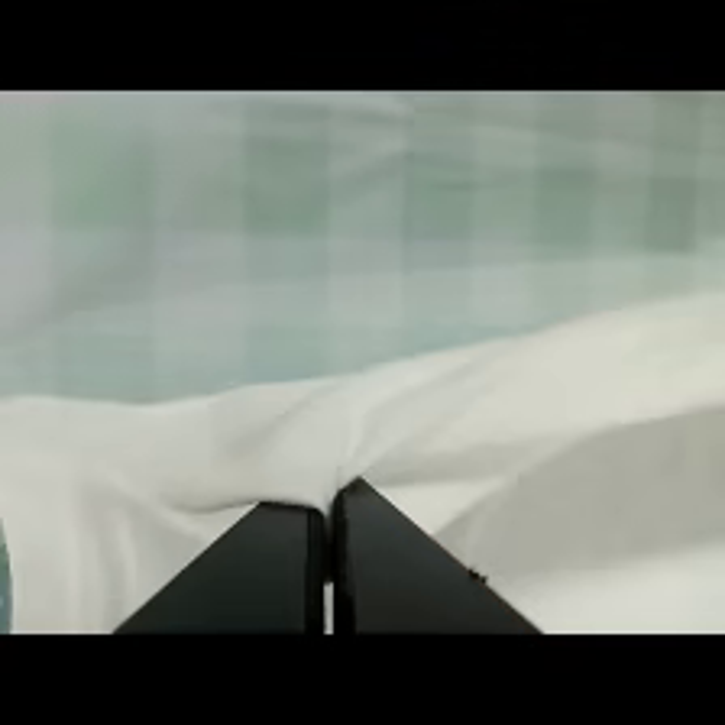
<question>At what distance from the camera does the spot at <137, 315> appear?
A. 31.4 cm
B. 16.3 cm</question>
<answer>A</answer>
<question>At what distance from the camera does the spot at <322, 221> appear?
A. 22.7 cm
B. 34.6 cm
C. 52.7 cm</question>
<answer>B</answer>
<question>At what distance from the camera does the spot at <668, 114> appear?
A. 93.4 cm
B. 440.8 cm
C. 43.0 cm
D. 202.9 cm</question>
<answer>C</answer>
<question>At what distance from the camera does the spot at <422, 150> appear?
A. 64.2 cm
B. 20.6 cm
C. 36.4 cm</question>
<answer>C</answer>
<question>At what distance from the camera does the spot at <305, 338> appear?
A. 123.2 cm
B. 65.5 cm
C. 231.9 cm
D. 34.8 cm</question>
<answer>D</answer>
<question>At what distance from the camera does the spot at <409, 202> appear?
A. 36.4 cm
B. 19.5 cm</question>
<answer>A</answer>
